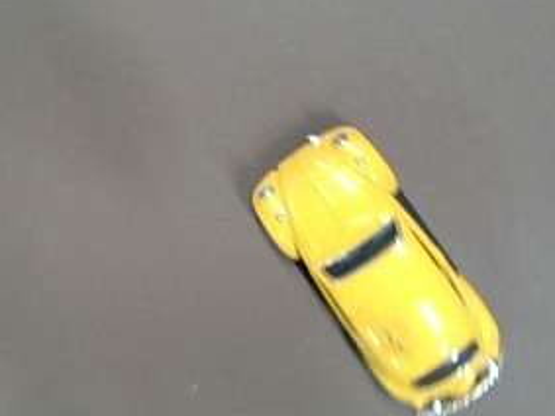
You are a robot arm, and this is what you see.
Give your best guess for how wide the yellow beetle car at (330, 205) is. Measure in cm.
~4.0 centimetres
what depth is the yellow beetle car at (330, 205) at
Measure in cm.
~24.8 centimetres
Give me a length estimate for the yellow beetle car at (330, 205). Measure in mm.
~106 millimetres
